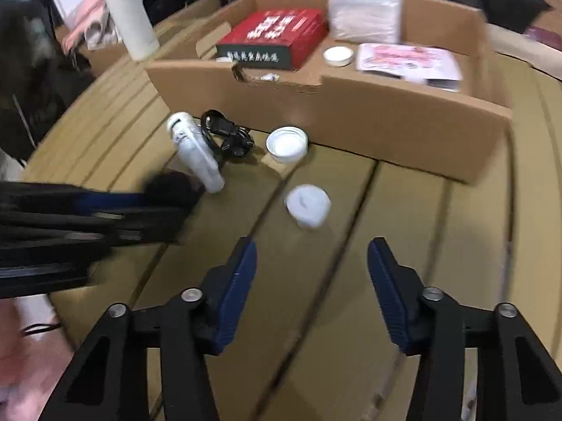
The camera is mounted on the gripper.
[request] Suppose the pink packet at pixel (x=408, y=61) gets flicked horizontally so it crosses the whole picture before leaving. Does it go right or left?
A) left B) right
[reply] A
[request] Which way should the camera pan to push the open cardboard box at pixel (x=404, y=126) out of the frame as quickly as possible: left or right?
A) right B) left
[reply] B
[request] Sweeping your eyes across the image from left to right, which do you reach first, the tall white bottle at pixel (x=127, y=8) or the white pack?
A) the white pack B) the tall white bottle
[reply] B
